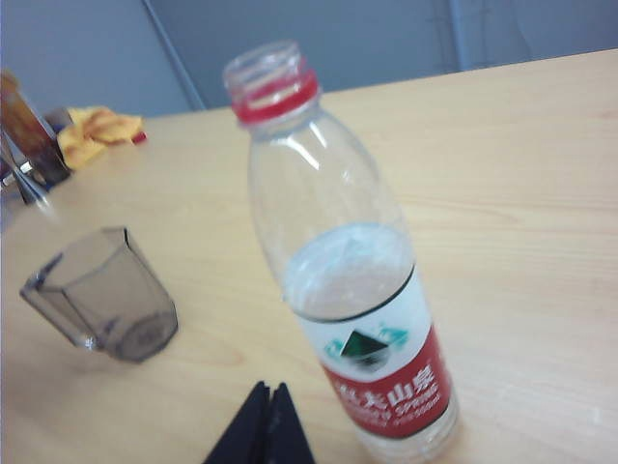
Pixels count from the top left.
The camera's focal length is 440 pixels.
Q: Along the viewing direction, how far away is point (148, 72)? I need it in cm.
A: 244.3
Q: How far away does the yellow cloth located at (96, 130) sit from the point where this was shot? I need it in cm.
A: 102.3
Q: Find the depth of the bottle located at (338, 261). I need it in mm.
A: 168
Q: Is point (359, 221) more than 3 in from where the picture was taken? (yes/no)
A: Yes
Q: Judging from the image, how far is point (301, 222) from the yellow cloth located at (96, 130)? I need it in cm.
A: 102.2
